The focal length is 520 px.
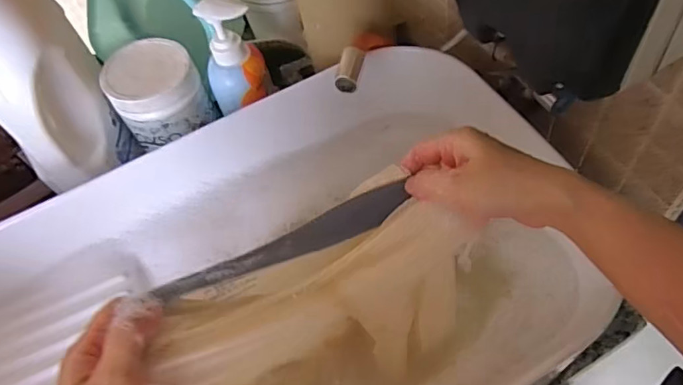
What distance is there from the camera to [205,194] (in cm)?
59.7

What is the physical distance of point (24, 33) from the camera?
1.684ft

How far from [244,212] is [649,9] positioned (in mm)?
447

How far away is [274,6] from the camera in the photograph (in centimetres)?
74.9

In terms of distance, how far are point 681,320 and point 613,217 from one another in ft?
0.24

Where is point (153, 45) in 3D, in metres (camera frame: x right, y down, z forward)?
(-0.210, -0.165, 0.619)

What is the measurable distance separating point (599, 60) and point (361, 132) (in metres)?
0.35

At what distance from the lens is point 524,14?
0.35 m

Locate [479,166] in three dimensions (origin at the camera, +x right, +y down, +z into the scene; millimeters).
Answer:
(95, -18, 351)

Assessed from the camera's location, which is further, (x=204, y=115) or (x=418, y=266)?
(x=204, y=115)

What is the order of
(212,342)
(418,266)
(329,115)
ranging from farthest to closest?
(329,115), (418,266), (212,342)

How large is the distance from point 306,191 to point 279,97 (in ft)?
0.37

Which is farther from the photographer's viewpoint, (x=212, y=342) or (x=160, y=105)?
(x=160, y=105)

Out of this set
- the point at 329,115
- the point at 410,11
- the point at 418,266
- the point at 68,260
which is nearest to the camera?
the point at 418,266

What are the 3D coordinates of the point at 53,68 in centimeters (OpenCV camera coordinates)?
(-27.9, -12.1, 54.4)

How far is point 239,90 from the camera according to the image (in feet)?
2.02

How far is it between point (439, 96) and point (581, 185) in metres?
0.33

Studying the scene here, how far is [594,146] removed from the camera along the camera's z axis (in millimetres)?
498

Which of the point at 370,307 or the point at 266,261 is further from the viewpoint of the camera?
the point at 370,307

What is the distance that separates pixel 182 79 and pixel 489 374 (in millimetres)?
436

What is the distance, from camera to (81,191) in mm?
551

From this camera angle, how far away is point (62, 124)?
0.57m

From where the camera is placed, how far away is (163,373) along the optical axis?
335 millimetres
